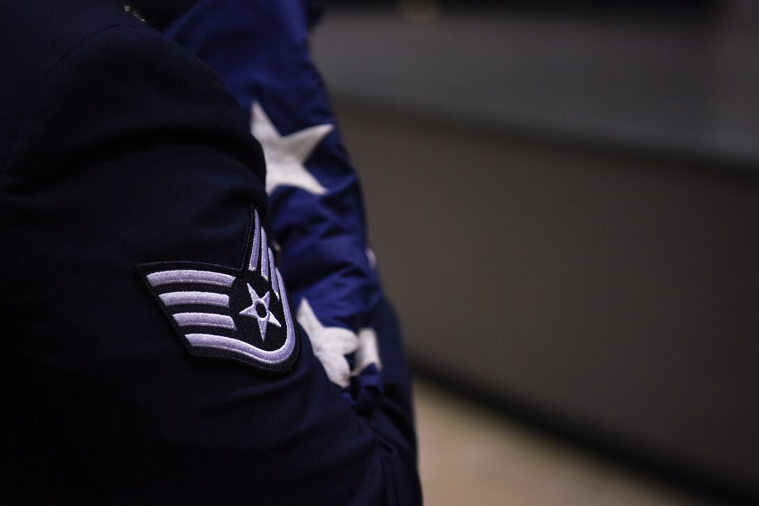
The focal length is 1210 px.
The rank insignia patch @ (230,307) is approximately 0.081 m in width.
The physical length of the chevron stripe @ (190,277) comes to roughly 0.039 m.
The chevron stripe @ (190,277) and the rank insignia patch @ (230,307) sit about 0.026 m from each other.
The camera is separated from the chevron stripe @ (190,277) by 0.538 m.
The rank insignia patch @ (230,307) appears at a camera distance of 0.554 m.
